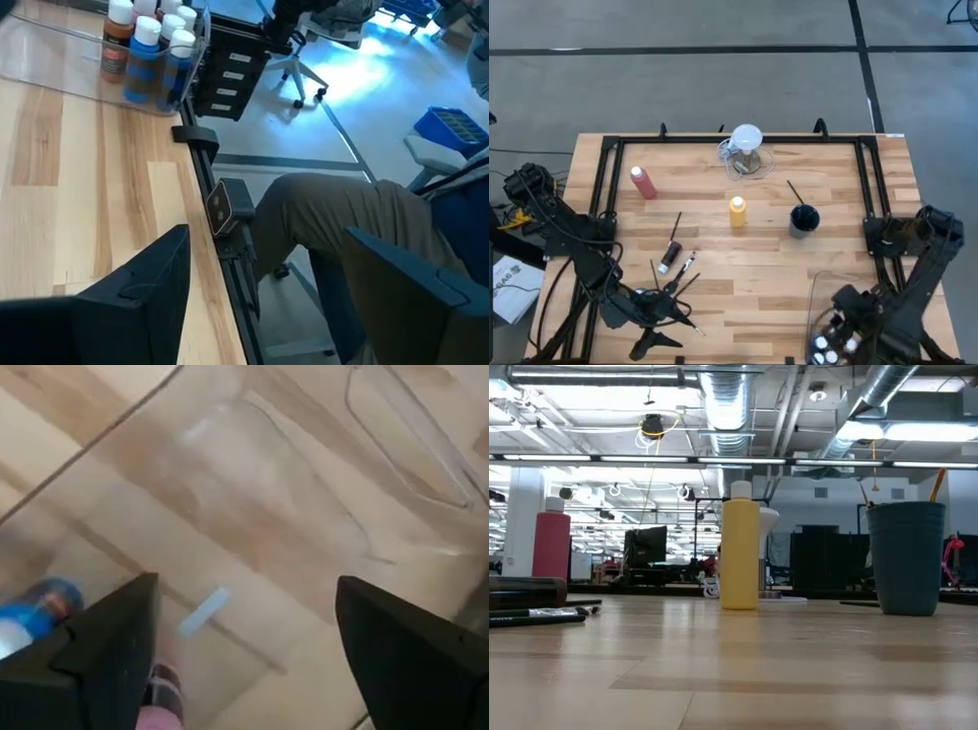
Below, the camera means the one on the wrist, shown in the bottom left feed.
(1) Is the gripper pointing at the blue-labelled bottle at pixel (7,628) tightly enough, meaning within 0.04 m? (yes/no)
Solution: No.
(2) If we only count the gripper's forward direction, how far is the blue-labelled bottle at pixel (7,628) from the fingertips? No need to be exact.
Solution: Approx. 4 cm.
